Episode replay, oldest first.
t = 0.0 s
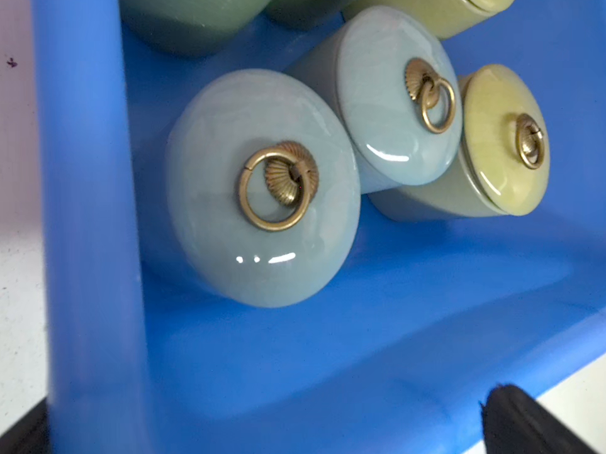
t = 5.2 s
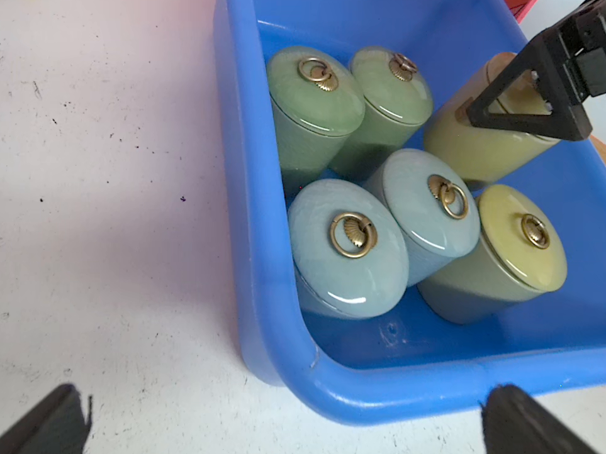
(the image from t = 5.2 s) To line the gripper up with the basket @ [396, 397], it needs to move 44 millimeters right.
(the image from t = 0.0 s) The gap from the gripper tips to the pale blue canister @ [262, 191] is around 61 millimeters.
